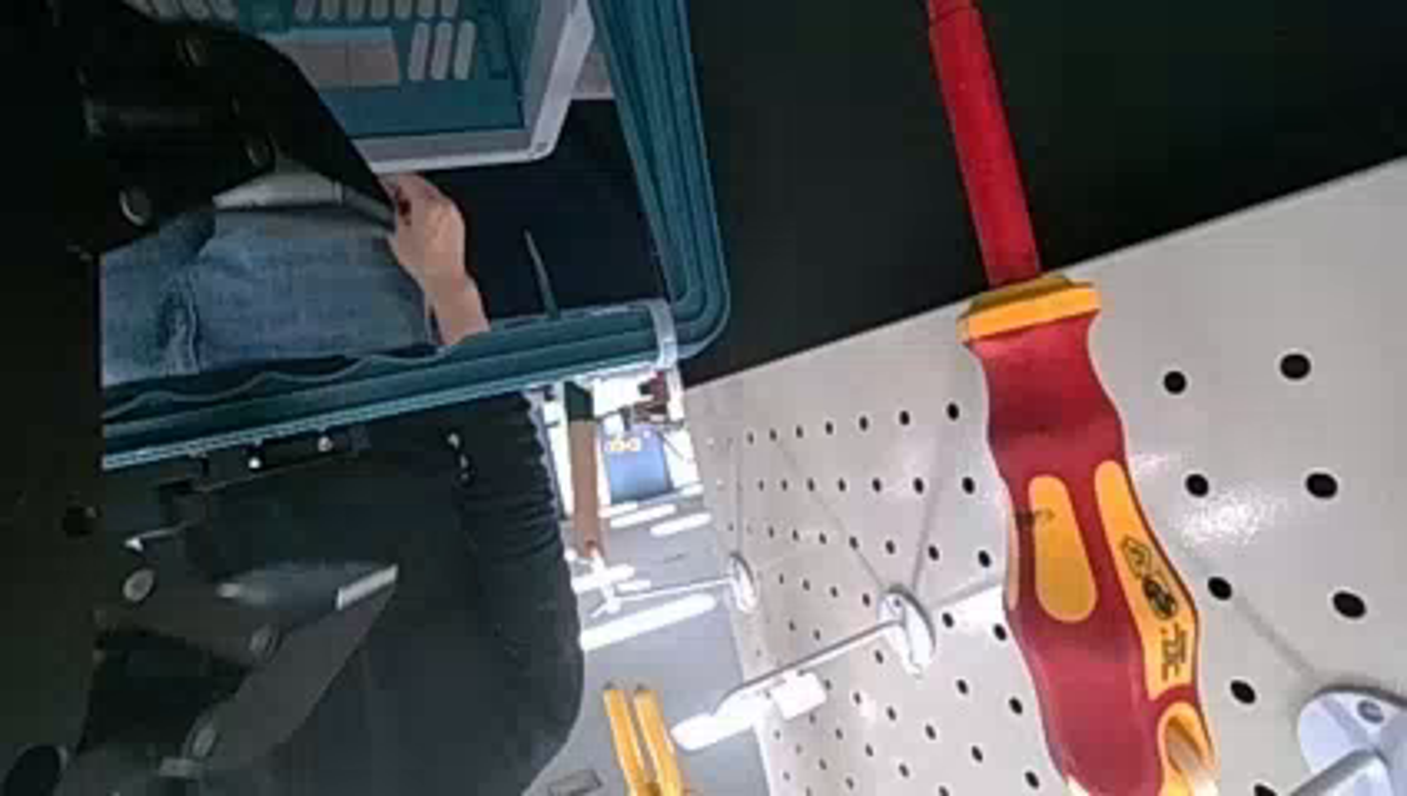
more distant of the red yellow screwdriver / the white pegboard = The white pegboard.
